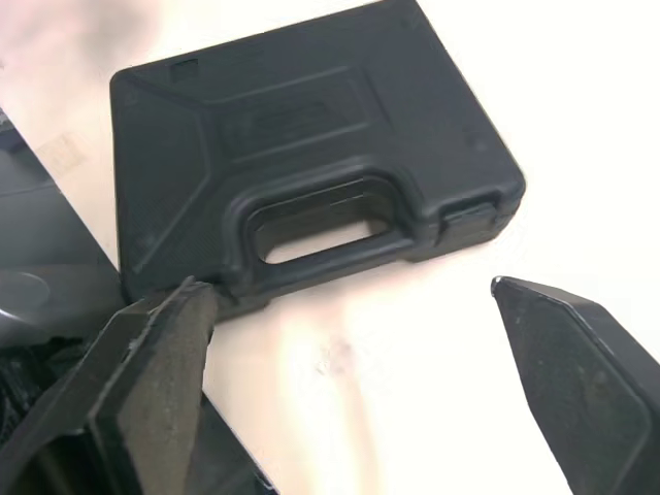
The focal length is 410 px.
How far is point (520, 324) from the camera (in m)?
0.089
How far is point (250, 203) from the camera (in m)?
0.217
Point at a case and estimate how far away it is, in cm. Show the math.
Location: (308, 175)
Edge pixels: (116, 210), (484, 112)
Span in the image = sqrt((484 - 116)^2 + (210 - 112)^2) = 381 px
Physical span: about 21.1 cm
Depth = focal length * physical span / span in the image = 410 * 21.1 / 381 = 22.7 cm
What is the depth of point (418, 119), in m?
0.228
